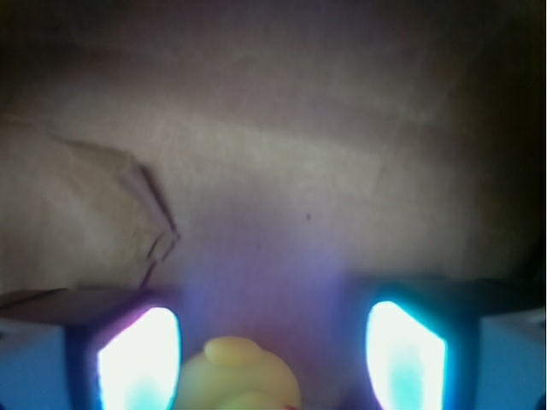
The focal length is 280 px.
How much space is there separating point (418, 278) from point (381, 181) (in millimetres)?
29

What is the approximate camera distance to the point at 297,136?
7.1 cm

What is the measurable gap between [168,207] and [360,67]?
0.056 meters

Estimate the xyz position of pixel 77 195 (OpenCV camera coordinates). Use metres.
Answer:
(-0.045, -0.003, 0.068)

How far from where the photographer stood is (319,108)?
69 millimetres

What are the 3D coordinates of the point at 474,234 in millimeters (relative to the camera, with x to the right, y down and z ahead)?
(61, 7, 76)

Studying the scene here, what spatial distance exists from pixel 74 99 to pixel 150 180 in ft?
0.092

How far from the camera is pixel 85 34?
62 mm

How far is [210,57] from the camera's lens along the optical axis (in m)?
0.064

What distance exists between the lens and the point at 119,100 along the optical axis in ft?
0.222

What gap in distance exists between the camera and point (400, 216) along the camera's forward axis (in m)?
0.075

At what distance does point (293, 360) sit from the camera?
2.86 inches

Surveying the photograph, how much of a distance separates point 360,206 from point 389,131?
0.066 feet

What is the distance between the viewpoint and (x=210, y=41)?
0.062 meters

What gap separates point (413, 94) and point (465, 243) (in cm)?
4.4

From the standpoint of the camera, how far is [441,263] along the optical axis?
76 millimetres

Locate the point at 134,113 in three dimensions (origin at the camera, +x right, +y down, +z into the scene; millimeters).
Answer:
(-31, -24, 68)
